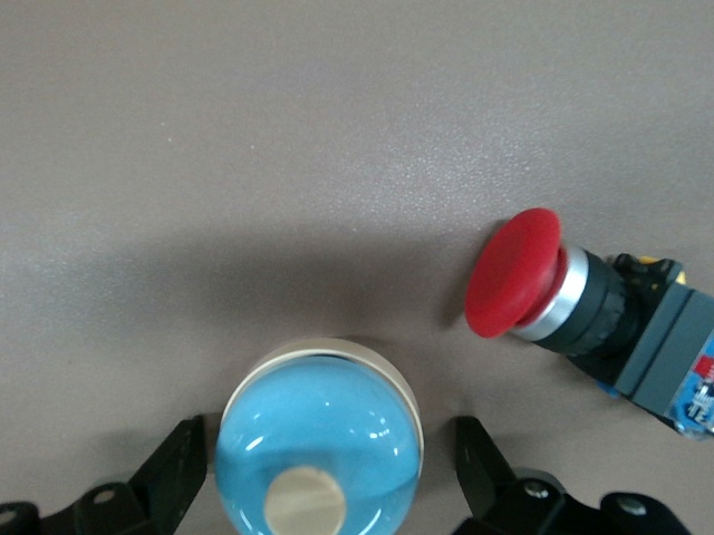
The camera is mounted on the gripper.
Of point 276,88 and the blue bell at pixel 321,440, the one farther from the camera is point 276,88.
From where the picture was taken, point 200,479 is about 144 mm away.
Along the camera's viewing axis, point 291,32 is 131 mm out.
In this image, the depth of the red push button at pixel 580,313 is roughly 106 mm.
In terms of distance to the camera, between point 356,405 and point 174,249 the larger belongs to point 174,249.
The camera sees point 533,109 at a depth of 131 mm.
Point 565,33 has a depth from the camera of 129 mm.
